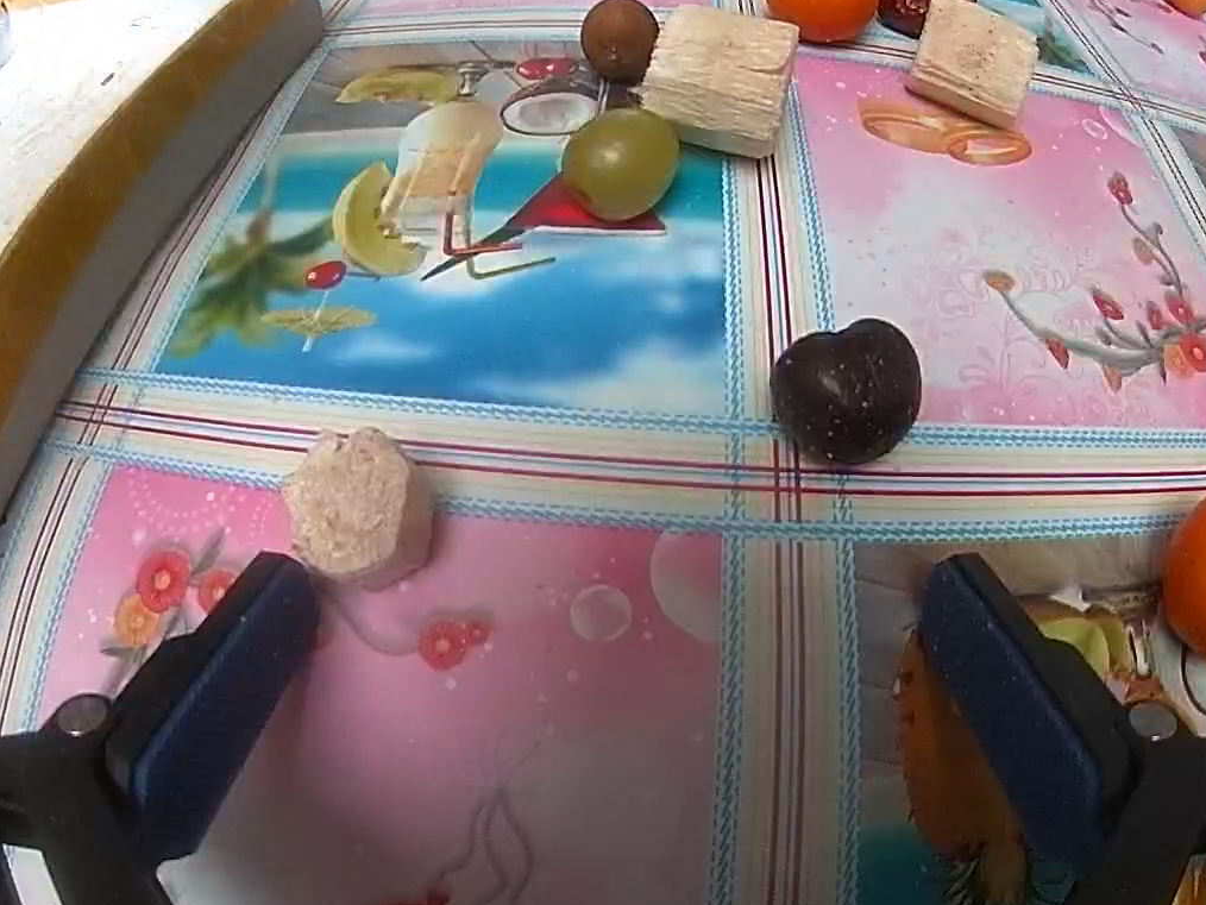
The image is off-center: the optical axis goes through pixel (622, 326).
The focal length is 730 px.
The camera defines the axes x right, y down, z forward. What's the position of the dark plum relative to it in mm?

(37, 6, 114)

